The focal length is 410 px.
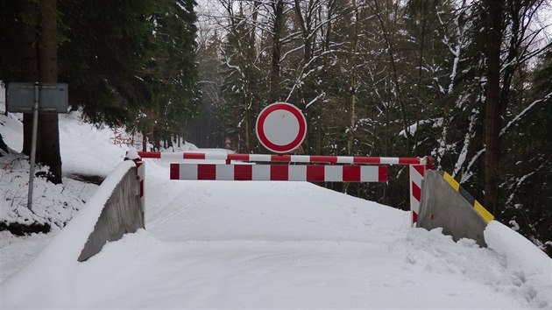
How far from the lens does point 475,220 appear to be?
3.68 meters

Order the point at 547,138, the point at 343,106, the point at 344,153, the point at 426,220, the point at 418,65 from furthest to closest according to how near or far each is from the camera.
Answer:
the point at 344,153
the point at 343,106
the point at 418,65
the point at 547,138
the point at 426,220

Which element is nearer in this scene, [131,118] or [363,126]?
[131,118]

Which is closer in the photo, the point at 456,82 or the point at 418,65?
the point at 456,82

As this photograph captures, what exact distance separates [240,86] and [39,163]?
80.2ft

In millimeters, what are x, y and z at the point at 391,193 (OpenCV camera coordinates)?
(7244, 2451, 26000)

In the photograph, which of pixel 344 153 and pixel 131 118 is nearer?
pixel 131 118

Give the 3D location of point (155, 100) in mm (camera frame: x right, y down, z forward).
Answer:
(-3391, -1541, 11641)

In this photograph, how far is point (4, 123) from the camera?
1698 cm

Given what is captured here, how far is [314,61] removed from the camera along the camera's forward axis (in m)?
20.2

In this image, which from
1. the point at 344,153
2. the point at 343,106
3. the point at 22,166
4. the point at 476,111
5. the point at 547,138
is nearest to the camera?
the point at 22,166

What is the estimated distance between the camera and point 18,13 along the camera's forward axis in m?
7.61

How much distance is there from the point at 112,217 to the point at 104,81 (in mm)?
7569

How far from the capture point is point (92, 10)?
8.62m

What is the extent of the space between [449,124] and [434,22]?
3616 mm

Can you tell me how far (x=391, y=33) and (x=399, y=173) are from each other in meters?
6.34

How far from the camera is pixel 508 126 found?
1096 centimetres

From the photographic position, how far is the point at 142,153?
536 cm

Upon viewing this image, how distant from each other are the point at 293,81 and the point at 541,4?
12.0m

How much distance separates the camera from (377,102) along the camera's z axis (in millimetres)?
23609

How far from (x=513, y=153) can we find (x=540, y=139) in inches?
141

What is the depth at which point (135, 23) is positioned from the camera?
30.0ft

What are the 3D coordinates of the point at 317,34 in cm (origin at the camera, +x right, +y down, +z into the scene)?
(217, -629, 2159)
